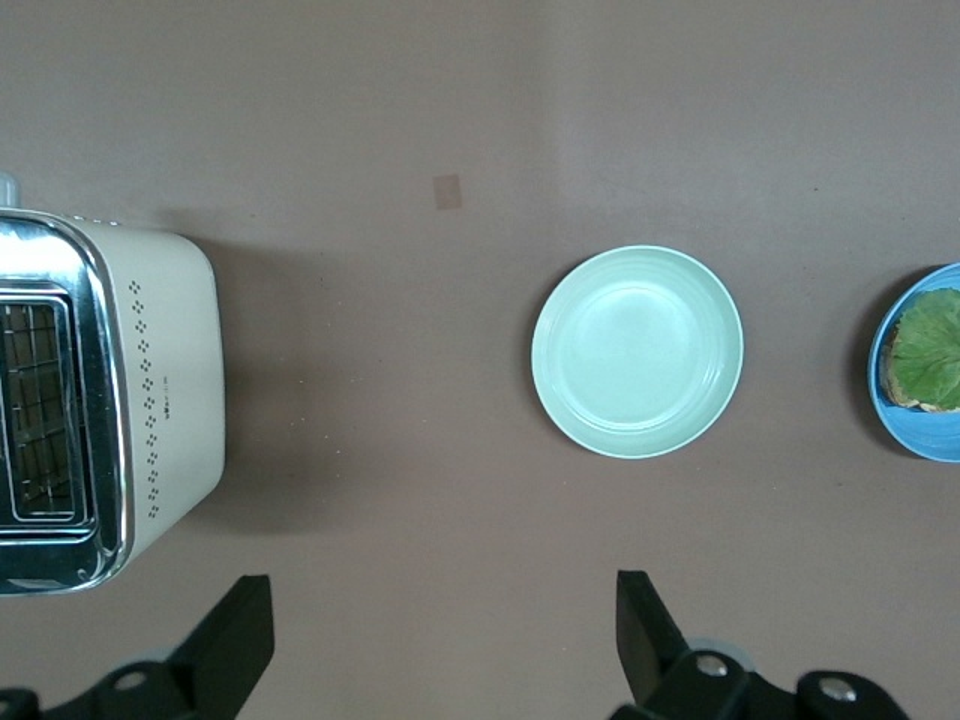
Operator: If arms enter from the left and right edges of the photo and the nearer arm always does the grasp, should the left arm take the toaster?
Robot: Yes
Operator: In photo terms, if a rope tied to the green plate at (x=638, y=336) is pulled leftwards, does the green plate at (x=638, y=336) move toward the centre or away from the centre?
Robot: Toward the centre
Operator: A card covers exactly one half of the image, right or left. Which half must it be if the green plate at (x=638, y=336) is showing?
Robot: Left
